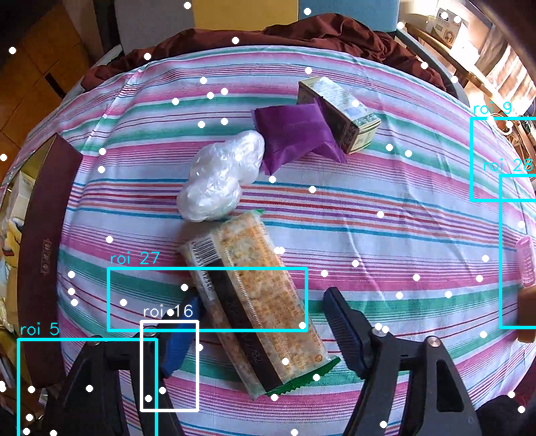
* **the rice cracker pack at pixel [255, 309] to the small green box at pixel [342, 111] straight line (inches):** 5.7
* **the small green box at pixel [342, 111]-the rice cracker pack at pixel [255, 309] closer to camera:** rice cracker pack
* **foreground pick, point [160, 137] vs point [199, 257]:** point [199, 257]
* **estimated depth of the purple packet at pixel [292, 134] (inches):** 4.7
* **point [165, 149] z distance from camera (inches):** 6.0
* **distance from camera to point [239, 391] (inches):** 3.9
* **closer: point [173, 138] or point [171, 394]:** point [171, 394]
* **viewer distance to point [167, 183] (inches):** 5.6
